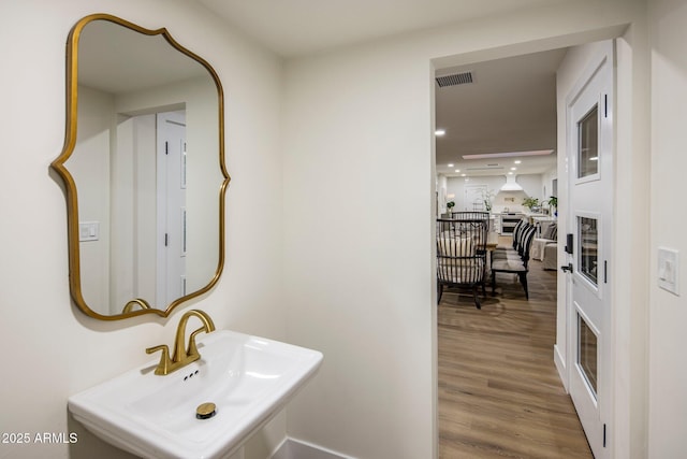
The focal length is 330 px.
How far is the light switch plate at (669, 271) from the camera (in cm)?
105.3
